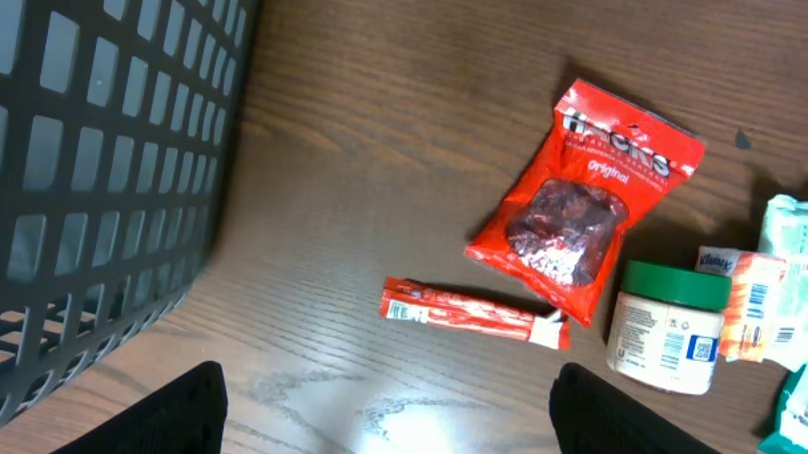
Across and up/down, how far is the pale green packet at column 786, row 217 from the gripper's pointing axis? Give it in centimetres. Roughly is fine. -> right by 30, then down by 6
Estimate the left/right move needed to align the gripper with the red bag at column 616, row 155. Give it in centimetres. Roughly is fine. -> right by 17
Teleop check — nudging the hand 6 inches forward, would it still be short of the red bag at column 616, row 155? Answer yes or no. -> yes
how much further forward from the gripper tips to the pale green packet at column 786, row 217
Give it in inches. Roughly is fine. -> 9
